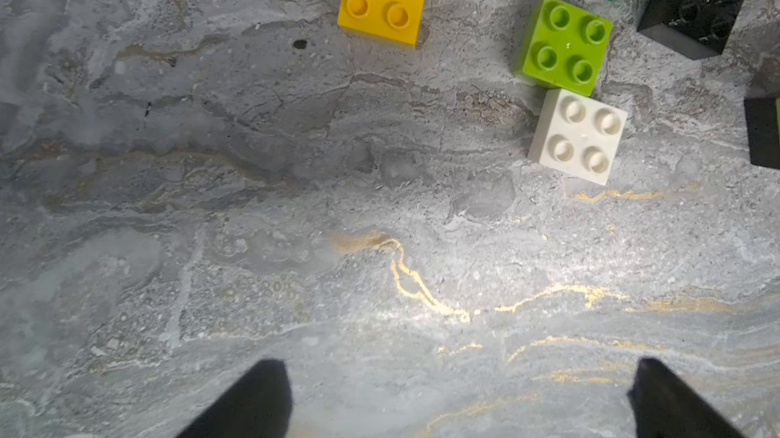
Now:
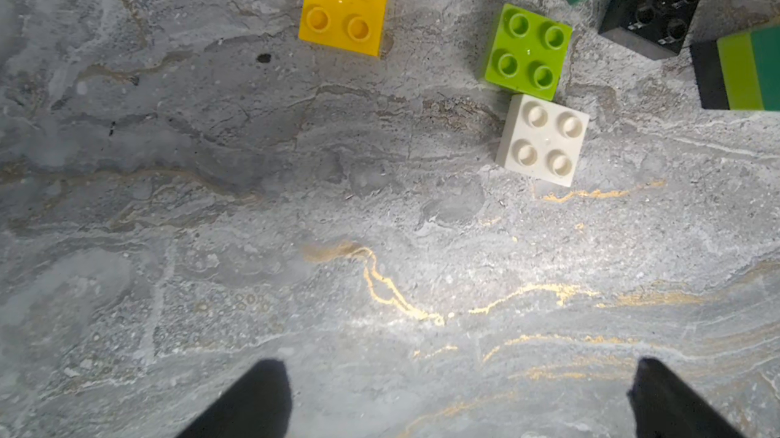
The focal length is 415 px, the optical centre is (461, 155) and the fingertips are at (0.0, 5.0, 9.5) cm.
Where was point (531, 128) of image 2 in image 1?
[568, 123]
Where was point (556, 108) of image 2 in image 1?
[594, 104]
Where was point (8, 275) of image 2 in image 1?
[41, 251]
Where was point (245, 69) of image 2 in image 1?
[281, 54]
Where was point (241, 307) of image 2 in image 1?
[267, 293]
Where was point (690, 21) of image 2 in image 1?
[734, 20]
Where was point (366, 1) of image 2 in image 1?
out of view
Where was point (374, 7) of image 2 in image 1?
out of view
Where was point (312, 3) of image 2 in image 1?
out of view
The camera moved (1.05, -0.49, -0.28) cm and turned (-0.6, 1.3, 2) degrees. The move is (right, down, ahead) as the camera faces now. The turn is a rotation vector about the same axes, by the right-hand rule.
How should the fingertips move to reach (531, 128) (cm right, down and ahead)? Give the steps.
Match in image 1: (568, 123)
Lens distortion: small
With the camera's turn undone = (568, 123) rotated by (0.6, -1.3, -2) degrees = (557, 115)
Parallax in x = 557 − 531 = 26 px
Pixels from centre = 557 − 461 = 96 px
Depth = (focal length × move right − pixels from centre × move ahead) ÷ parallax = (415 × 1.05 − 96 × (-0.28)) ÷ 26 = (435.75 − (-26.88)) ÷ 26 = 462.63 ÷ 26 = 17.8 cm
Right of the camera = (x − centre x) × depth ÷ focal length = (531 − 461) × 17.8 ÷ 415 = 3.0 cm
Down from the camera = (y − centre y) × depth ÷ focal length = (128 − 155) × 17.8 ÷ 415 = -1.2 cm
Offset = (right, down, depth) − fingertips = (3.0, -1.2, 17.8) − (0.0, 5.0, 9.5) = (3.0, -6.2, 8.3) cm
Would the fingertips close on that exact spot? no
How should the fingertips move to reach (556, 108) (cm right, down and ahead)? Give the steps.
Match in image 1: (594, 104)
Lens distortion: small
With the camera's turn undone = (594, 104) rotated by (0.6, -1.3, -2) degrees = (582, 96)
Parallax in x = 582 − 556 = 26 px
Pixels from centre = 582 − 461 = 121 px
Depth = (focal length × move right − pixels from centre × move ahead) ÷ parallax = (415 × 1.05 − 121 × (-0.28)) ÷ 26 = (435.75 − (-33.88)) ÷ 26 = 469.63 ÷ 26 = 18.1 cm
Right of the camera ≈ 4.1 cm
Down from the camera ≈ -1.9 cm
Offset = (right, down, depth) − fingertips = (4.1, -1.9, 18.1) − (0.0, 5.0, 9.5) = (4.1, -6.9, 8.6) cm
Would the fingertips close on that exact spot? no
